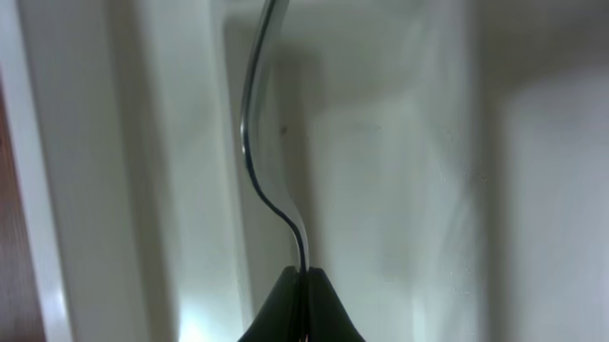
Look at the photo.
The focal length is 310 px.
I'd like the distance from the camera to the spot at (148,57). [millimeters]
I'd say 195 mm.
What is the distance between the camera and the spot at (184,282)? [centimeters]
The camera is 20.6 cm from the spot at (184,282).
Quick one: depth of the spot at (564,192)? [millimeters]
Its depth is about 171 mm.
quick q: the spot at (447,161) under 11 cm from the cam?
no
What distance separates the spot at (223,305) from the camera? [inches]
About 8.0 in.
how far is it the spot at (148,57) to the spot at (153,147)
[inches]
Around 2.3 in.
